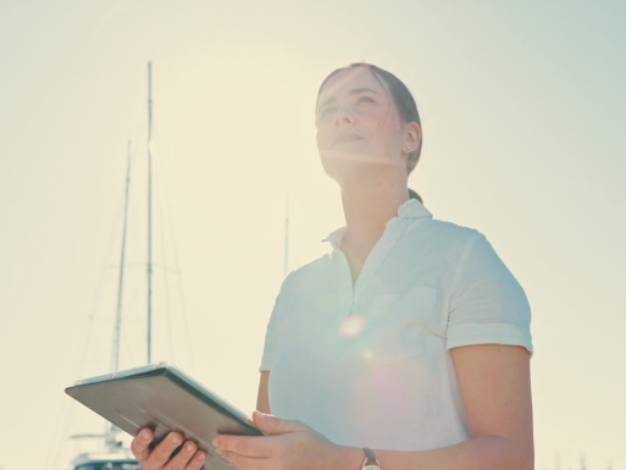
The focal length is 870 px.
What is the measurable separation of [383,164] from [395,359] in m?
0.77

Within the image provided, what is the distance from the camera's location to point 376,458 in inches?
87.5

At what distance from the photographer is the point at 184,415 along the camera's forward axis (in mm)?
2245

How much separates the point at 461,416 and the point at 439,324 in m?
0.28

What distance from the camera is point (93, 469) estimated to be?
24.0m

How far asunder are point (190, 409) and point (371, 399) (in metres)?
0.65

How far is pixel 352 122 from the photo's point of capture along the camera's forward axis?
3.09 metres

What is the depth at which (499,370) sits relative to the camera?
2413 mm

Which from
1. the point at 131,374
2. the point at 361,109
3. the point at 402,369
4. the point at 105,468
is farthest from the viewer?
the point at 105,468

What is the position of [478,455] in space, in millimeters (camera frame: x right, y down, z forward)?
(425, 566, 2242)

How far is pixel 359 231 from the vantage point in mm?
3091

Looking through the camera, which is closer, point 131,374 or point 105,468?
point 131,374

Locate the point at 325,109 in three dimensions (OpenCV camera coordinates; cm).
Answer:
(5, -46, 323)

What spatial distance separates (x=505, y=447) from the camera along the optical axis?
2309mm

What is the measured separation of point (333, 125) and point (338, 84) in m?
0.17

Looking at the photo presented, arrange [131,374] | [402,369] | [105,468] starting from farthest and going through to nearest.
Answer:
[105,468], [402,369], [131,374]

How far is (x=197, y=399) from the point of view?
2.11 metres

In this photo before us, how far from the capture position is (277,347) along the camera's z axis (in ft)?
10.3

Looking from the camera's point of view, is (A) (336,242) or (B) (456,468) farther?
(A) (336,242)

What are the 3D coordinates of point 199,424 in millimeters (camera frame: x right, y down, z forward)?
(-293, 488, 2251)

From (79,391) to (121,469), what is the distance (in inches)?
890

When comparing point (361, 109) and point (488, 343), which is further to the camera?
point (361, 109)

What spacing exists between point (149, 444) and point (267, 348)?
89 centimetres
